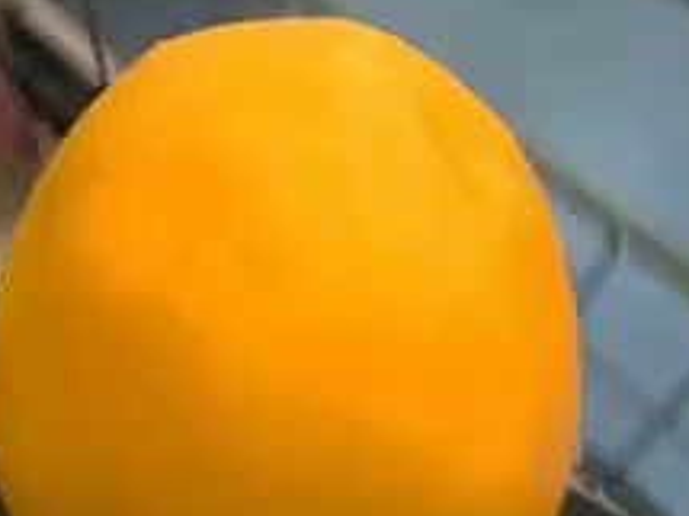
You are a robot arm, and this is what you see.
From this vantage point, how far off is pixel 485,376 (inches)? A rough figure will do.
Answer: 3 in
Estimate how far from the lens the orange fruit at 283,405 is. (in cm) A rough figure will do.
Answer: 8 cm
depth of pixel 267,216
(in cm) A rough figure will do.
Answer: 8 cm
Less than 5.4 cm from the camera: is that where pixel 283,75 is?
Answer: nope
